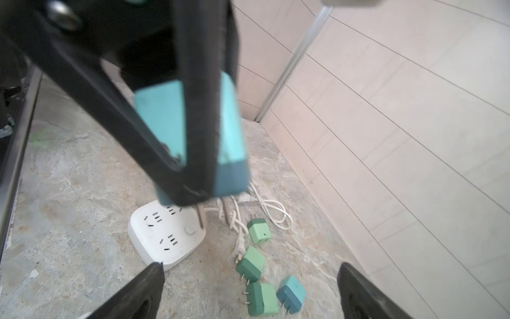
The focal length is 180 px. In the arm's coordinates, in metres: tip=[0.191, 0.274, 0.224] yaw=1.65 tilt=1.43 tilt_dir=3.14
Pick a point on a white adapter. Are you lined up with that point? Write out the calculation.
White adapter: at (165, 233)
Going straight down, the gripper lands: below the picture
Gap right in the picture: about -0.034 m
Gap up in the picture: about 0.123 m
Picture right, in the arm's axes = (cos(yaw), sin(yaw)) = (cos(1.65), sin(1.65)) = (-0.079, 0.997)
Picture up, in the arm's axes = (-sin(yaw), cos(yaw)) = (-0.997, -0.079)
Move = gap right * picture right + gap up * picture up = -0.034 * (-0.079, 0.997) + 0.123 * (-0.997, -0.079) = (-0.120, -0.044) m
Goal = tip + move = (0.191, 0.274) + (-0.120, -0.044) = (0.071, 0.230) m
Length of the move = sqrt((-0.120)^2 + (-0.044)^2) = 0.128 m
Lined up (within 0.02 m)? 0.128 >= 0.02, so no
